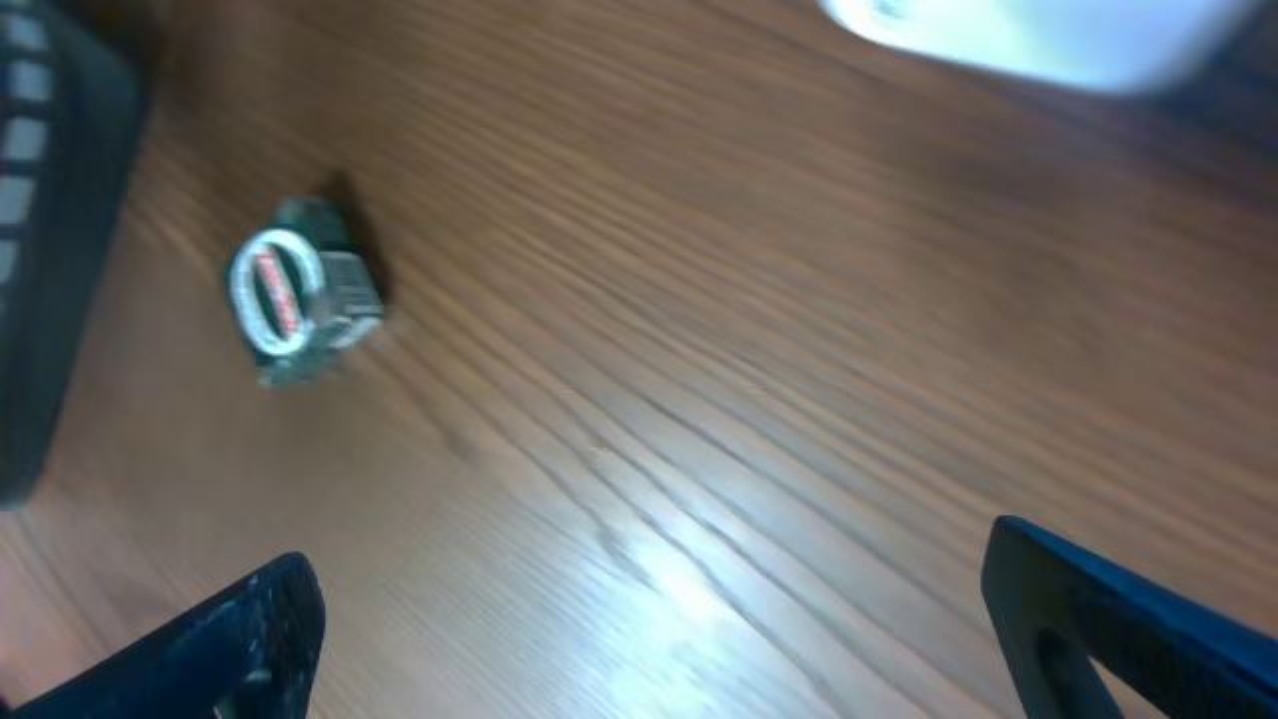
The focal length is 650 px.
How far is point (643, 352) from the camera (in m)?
0.238
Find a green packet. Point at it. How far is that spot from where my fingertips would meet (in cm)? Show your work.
Where the fingertips would meet: at (631, 594), depth ≈ 9.5 cm
Green packet: at (300, 282), depth ≈ 28.1 cm
Forward = object depth − fingertip depth = 28.1 − 9.5 = 18.6 cm
Right of the fingertips ≈ -14.5 cm
Down from the fingertips ≈ -6.7 cm
Total distance = √(forward² + right² + down²) = √(18.6² + (-14.5)² + (-6.7)²) = 24.5 cm
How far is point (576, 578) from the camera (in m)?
0.256
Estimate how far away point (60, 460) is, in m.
0.419
